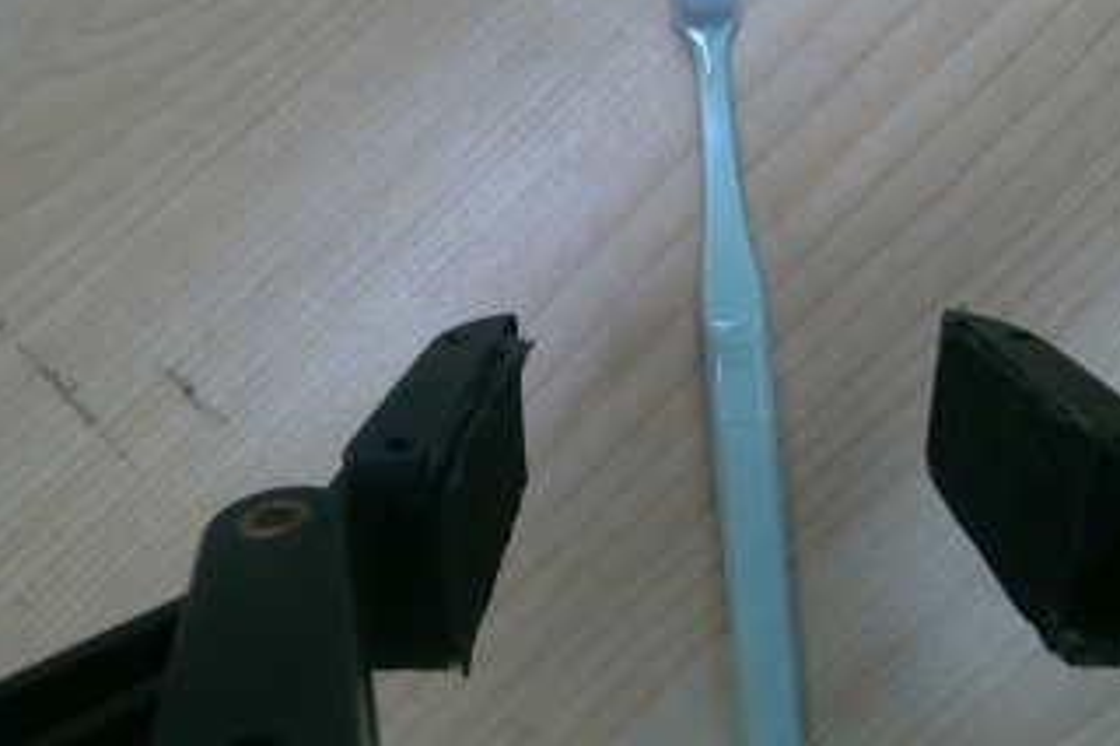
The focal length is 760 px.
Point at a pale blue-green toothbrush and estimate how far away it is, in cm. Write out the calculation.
Pixel: (733, 344)
Endpoints: (704, 328), (763, 323)
Size in the image = √((763 − 704)² + (328 − 323)²) = 59 px
Real size ≈ 1.2 cm
Distance = focal length × real size ÷ size in the image = 760 × 1.2 ÷ 59 = 15.5 cm
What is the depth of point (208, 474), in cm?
16.1
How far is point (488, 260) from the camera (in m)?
0.152
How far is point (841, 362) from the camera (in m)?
0.152
